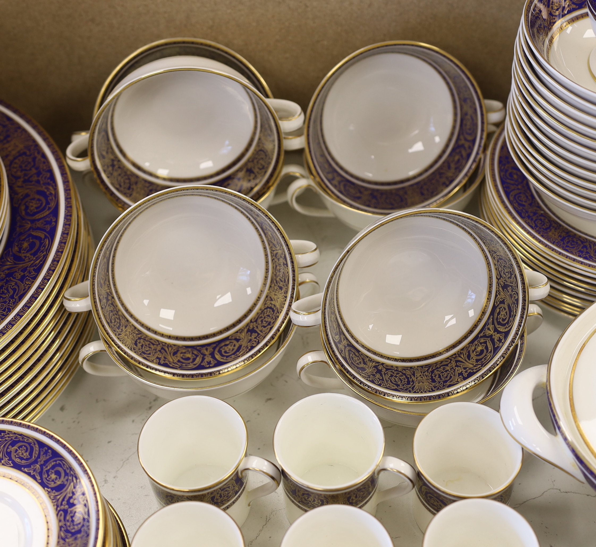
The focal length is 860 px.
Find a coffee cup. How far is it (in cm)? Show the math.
Location: (202, 456)
Edge pixels: (147, 420), (265, 495)
Size in pixels = sqrt((265 - 147)**2 + (495 - 420)**2) = 140 px
Physical size ~ 7.8 cm
Distance from the camera = focal length * physical size / size in pixels = 860 * 7.8 / 140 = 47.9 cm
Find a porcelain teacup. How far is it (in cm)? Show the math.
Location: (334, 455)
Edge pixels: (276, 425), (405, 493)
Size in pixels = sqrt((405 - 276)**2 + (493 - 425)**2) = 146 px
Physical size ~ 8.1 cm
Distance from the camera = focal length * physical size / size in pixels = 860 * 8.1 / 146 = 47.7 cm
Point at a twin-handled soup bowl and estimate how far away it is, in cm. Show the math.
Location: (192, 287)
Edge pixels: (69, 309), (314, 247)
Size in pixels = sqrt((314 - 69)**2 + (309 - 247)**2) = 253 px
Physical size ~ 15.8 cm
Distance from the camera = focal length * physical size / size in pixels = 860 * 15.8 / 253 = 53.7 cm
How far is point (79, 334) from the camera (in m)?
0.523
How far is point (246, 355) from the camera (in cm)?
51.7
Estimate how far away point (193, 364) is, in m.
0.523
